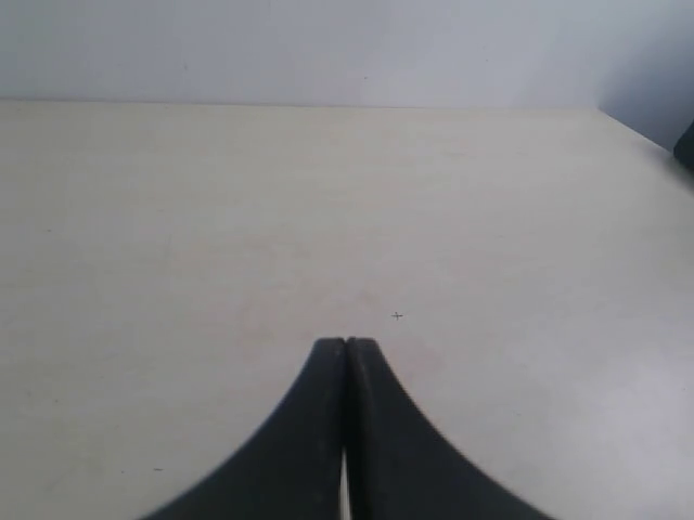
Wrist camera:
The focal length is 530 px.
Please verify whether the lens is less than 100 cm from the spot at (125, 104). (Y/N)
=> Y.
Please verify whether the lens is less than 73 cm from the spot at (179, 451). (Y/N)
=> Y.
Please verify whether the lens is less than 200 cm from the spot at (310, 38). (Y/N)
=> Y.
